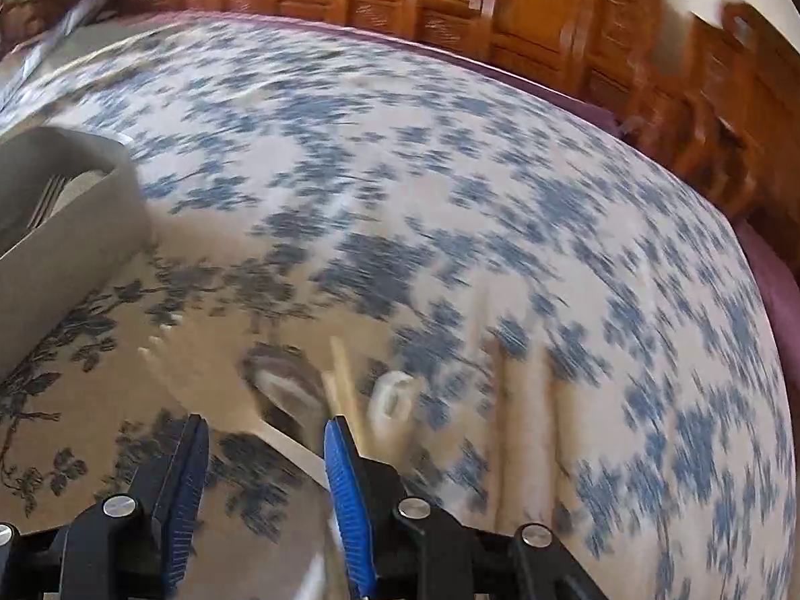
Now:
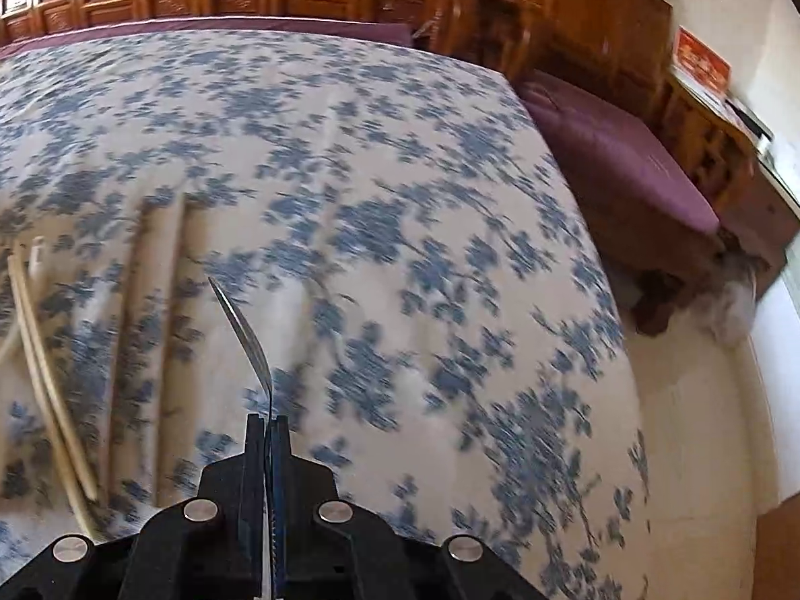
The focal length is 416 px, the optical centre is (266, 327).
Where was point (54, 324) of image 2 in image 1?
hidden
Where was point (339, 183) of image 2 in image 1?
[672, 375]
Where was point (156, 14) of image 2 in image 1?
[352, 23]
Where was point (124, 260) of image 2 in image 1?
[484, 450]
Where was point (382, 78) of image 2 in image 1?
[657, 207]
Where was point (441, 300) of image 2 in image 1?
[724, 552]
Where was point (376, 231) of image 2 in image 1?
[699, 456]
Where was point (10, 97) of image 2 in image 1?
[215, 70]
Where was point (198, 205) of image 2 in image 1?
[561, 373]
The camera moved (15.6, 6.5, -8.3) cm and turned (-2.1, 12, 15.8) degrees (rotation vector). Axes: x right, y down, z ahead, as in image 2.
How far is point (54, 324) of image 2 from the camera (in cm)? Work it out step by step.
Same point in image 1: hidden, so can't triangulate
Estimated depth ≈ 22.4 cm
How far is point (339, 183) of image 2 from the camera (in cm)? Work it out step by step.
Same point in image 1: (672, 375)
Lens distortion: too large to triangulate
Estimated depth ≈ 29.2 cm
